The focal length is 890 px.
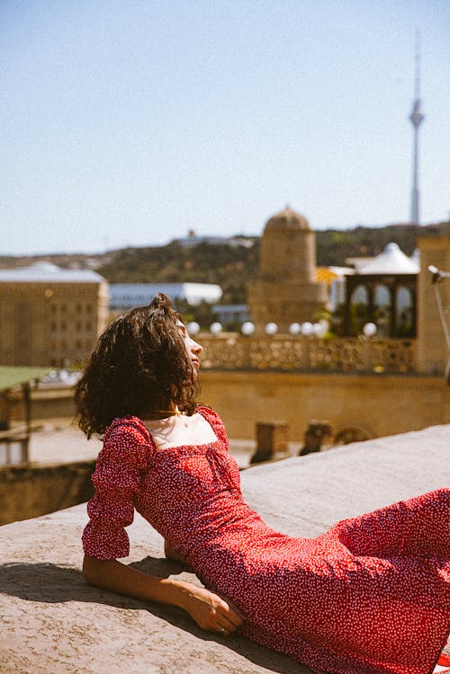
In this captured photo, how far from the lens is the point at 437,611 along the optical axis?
207 cm

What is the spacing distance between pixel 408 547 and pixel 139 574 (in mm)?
665

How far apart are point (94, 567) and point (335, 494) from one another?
164 cm

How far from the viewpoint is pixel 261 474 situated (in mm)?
3822

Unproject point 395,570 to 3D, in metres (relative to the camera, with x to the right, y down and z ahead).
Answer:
(0.40, 0.54, 2.08)

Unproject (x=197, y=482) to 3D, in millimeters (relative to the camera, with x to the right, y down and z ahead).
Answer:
(-70, 371, 2283)

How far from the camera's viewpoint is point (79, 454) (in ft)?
66.0

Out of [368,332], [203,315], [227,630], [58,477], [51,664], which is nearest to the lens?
[51,664]

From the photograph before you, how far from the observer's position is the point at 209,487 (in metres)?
2.29

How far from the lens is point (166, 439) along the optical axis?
2.33 m

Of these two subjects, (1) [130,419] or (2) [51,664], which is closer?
(2) [51,664]

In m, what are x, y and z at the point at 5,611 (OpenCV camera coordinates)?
(-0.49, 0.62, 2.00)

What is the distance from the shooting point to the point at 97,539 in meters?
2.23

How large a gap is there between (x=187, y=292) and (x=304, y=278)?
163 ft

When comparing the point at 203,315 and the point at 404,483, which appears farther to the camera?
the point at 203,315

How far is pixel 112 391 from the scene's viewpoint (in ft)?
7.82

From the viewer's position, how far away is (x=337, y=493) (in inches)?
147

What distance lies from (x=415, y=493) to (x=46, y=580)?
207 cm

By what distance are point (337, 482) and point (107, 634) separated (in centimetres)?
204

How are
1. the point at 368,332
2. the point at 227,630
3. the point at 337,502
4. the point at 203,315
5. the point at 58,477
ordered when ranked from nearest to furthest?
the point at 227,630, the point at 337,502, the point at 58,477, the point at 368,332, the point at 203,315

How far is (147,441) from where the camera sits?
2.27 metres

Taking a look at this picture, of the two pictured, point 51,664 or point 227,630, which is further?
point 227,630

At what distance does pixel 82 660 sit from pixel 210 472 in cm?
62
